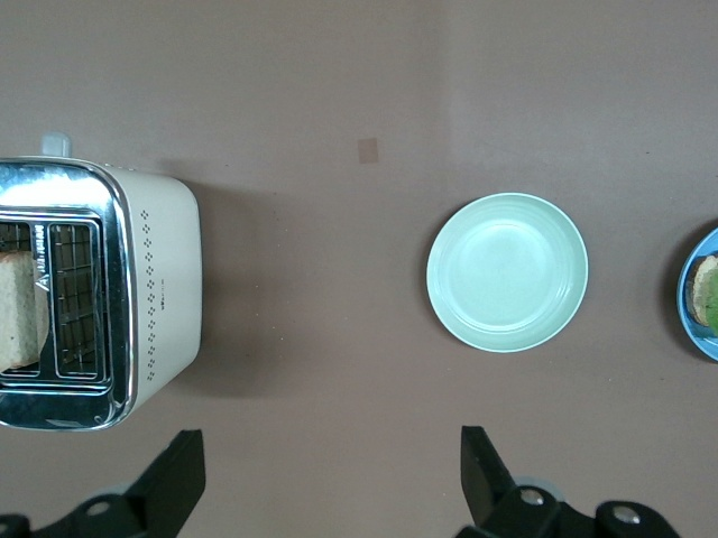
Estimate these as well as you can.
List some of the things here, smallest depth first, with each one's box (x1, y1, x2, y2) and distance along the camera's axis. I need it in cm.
- white and chrome toaster: [0, 157, 202, 430]; 37.7 cm
- bread slice: [0, 251, 49, 372]; 38.1 cm
- bread slice: [688, 256, 718, 326]; 53.7 cm
- mint green plate: [427, 193, 588, 353]; 55.0 cm

